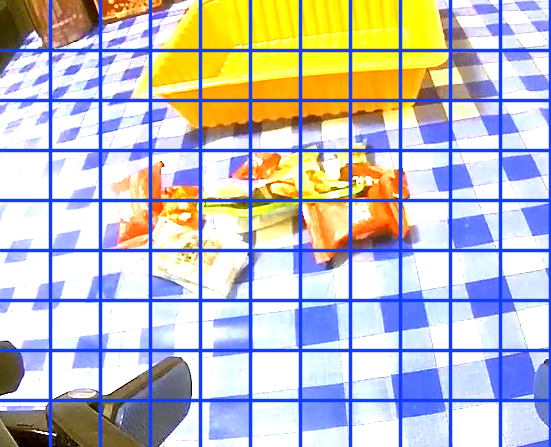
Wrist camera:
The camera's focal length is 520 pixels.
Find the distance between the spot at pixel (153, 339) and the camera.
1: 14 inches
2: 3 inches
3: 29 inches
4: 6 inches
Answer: 1: 14 inches
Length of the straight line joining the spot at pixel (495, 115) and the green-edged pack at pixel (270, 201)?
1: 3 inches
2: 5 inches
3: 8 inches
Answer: 3: 8 inches
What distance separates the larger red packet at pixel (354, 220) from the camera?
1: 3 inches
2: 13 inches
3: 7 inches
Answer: 2: 13 inches
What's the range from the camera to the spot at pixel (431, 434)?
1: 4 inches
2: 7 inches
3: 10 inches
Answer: 3: 10 inches
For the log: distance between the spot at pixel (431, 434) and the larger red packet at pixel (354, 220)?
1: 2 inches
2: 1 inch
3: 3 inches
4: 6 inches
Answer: 4: 6 inches
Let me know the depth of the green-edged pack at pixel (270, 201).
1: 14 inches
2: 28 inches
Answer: 1: 14 inches
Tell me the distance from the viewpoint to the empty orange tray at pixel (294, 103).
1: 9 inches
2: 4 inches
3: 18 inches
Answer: 3: 18 inches
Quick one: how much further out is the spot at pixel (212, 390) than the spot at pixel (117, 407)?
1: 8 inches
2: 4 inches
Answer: 1: 8 inches
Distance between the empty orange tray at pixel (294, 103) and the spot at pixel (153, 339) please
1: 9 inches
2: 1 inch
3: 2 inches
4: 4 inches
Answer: 1: 9 inches
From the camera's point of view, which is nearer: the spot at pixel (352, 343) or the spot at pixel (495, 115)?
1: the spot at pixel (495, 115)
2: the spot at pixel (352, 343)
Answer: 2: the spot at pixel (352, 343)
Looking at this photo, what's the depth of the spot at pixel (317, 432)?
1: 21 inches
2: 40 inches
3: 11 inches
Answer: 3: 11 inches
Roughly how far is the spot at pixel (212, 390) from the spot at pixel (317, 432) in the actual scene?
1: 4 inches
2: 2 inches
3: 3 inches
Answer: 3: 3 inches
